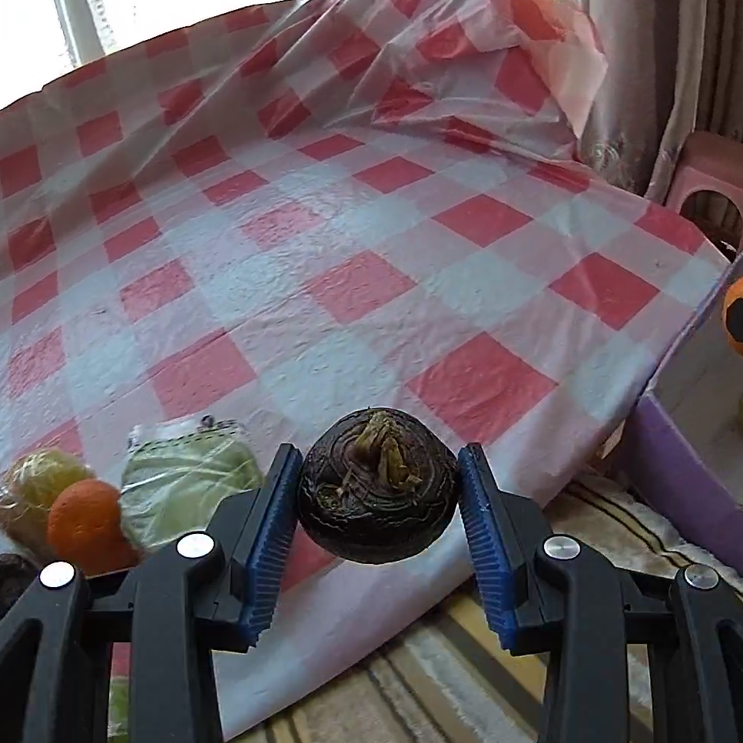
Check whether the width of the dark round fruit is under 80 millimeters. yes
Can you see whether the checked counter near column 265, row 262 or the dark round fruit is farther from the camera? checked counter
